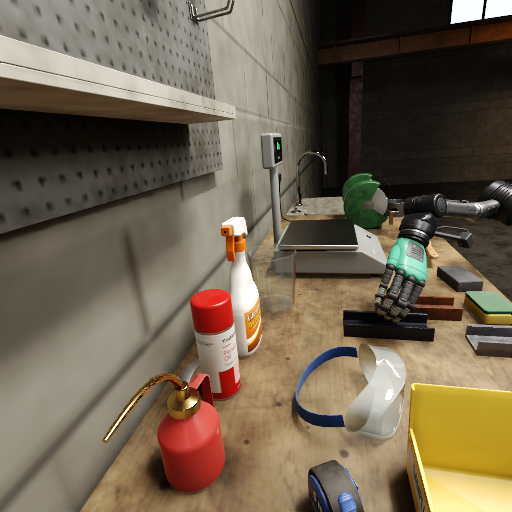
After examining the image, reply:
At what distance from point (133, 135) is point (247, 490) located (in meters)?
0.49

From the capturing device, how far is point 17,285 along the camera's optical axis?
31.0cm

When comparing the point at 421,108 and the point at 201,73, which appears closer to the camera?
the point at 201,73

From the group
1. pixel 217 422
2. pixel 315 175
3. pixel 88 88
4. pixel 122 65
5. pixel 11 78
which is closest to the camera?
pixel 11 78

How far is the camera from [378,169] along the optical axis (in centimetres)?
825.0

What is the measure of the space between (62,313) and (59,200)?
0.13 metres

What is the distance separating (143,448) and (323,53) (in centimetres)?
694.9

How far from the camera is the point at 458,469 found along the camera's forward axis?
1.263 feet

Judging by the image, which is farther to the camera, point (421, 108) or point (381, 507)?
point (421, 108)

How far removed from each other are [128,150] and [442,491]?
57.2cm

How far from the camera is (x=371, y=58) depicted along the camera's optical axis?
570.9cm

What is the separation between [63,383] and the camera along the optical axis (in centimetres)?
36.3

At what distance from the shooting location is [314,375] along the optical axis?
568 millimetres

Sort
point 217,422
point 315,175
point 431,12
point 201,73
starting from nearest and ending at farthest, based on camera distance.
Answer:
point 217,422, point 201,73, point 315,175, point 431,12

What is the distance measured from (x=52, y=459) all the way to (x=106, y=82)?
15.21 inches

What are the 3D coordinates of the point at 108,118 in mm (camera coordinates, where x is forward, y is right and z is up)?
(400, -184, 172)

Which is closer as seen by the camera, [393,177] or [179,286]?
[179,286]

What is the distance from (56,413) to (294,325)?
0.48m

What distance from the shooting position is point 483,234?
3.99 metres

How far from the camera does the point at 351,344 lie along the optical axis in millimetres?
643

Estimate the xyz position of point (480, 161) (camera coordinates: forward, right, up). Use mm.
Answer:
(7688, 5391, 2269)

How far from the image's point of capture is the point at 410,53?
5.56 m

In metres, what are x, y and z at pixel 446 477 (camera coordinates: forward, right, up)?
(0.380, 0.226, -0.263)
